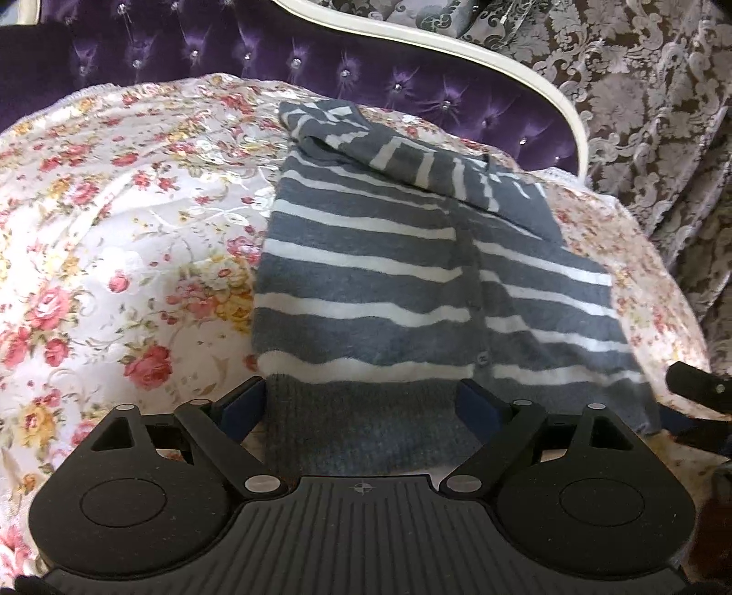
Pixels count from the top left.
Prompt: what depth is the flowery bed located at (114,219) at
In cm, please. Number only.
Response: 16.4

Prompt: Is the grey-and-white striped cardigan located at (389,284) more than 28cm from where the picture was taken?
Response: no

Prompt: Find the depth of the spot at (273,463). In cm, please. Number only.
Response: 11.9

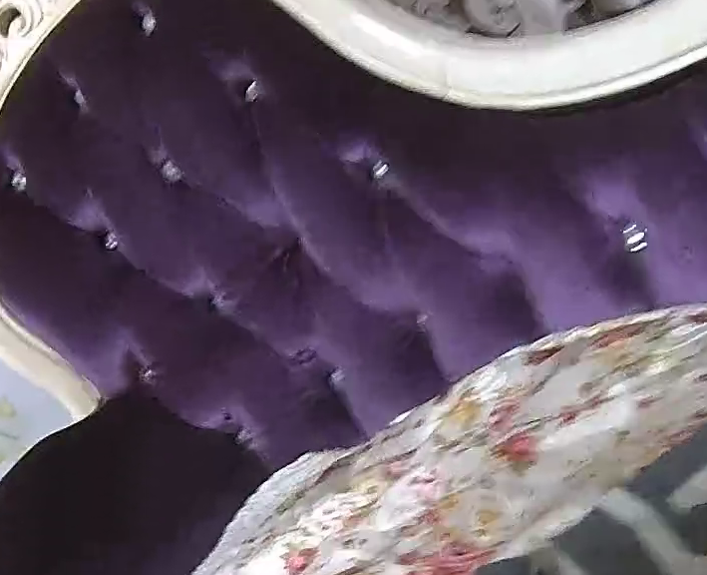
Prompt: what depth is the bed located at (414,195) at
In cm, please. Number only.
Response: 52.7

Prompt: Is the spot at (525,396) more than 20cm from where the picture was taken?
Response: yes

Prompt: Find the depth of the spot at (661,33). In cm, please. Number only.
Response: 38.1

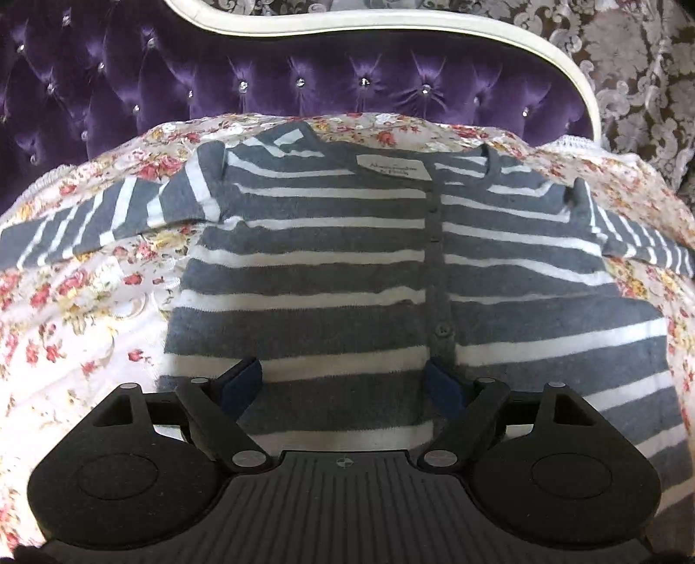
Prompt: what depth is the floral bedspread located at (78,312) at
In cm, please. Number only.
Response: 15.3

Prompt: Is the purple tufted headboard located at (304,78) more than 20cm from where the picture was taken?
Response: yes

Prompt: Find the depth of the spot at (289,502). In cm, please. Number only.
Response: 4.8

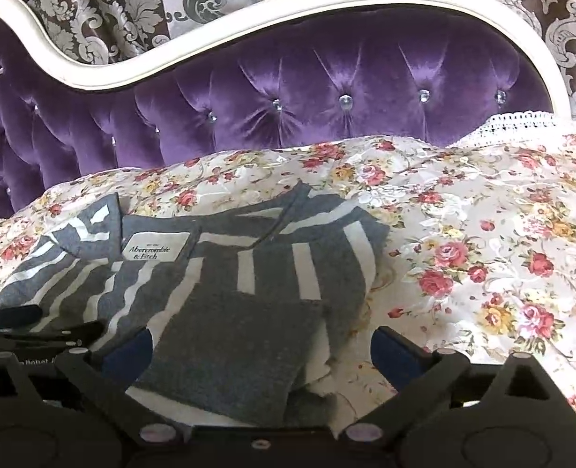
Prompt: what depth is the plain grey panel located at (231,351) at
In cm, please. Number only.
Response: 18.9

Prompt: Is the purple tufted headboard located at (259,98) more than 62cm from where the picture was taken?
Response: no

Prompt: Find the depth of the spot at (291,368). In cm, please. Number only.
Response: 17.1

